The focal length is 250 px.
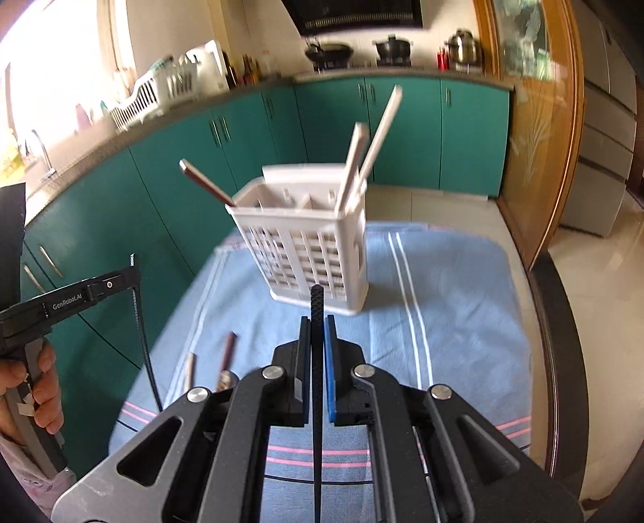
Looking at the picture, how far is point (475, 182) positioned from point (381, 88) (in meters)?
0.812

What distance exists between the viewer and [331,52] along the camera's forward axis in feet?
3.661

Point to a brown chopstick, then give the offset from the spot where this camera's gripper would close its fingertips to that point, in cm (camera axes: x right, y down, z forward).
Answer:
[205, 183], offset (-12.1, -11.9, 10.3)

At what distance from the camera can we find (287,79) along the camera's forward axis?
113.2 cm

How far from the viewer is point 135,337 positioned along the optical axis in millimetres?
551

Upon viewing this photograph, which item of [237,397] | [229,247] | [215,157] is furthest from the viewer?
[215,157]

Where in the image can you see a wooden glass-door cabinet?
(535, 120)

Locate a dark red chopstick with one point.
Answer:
[229,349]

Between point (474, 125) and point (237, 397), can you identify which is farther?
point (474, 125)

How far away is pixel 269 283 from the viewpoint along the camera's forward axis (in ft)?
1.132

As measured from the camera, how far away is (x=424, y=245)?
374 mm

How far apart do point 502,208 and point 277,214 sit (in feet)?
5.139

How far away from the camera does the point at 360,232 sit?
0.264 metres

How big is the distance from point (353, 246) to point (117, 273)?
0.757 feet

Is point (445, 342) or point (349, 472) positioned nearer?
point (349, 472)

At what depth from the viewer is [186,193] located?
702 mm

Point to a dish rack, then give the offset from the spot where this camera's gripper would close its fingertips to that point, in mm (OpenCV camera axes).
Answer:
[149, 96], offset (-591, -610, 432)

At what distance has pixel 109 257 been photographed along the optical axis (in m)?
0.465

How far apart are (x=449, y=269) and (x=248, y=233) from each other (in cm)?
28.6

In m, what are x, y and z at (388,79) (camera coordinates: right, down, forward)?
(0.378, -0.995, 1.044)

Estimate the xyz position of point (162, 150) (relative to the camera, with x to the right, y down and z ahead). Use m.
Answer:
(-0.463, -0.328, 0.574)
